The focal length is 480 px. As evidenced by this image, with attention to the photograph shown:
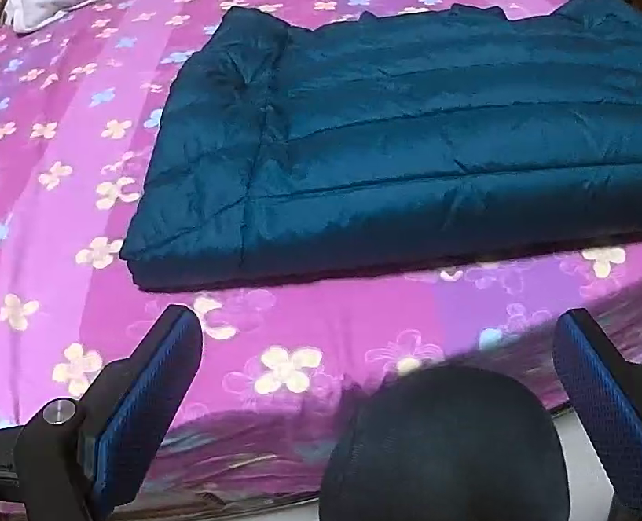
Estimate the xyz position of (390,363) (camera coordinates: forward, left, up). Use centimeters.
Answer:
(28.6, -4.1, -6.3)

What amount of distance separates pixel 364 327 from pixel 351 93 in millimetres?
170

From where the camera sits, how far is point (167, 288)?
0.336 metres

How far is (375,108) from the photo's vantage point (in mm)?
325

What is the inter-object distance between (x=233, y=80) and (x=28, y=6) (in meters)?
0.733

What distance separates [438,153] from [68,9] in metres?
0.892

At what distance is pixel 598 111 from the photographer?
29.2 cm

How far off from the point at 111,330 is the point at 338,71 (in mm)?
268

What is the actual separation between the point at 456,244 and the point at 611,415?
0.766ft

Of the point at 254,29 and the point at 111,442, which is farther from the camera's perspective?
the point at 254,29

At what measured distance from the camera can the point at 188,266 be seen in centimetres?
31.3

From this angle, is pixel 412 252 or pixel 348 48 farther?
pixel 348 48

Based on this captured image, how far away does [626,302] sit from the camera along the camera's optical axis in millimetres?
313

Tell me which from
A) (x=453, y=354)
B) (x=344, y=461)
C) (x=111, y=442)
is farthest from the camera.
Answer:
(x=453, y=354)

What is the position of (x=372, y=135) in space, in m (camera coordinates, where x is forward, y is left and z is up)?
(0.307, -0.034, 0.082)

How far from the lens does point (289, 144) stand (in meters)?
0.328

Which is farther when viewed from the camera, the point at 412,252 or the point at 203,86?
the point at 203,86

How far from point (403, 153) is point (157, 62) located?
438 mm

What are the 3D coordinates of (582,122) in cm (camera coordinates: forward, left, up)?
(28.8, -18.0, 9.2)

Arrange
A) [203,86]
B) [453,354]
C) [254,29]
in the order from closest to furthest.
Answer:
[453,354]
[203,86]
[254,29]

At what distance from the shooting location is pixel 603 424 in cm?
8.0

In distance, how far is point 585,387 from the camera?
0.090 metres

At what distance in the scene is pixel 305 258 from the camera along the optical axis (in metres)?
0.308
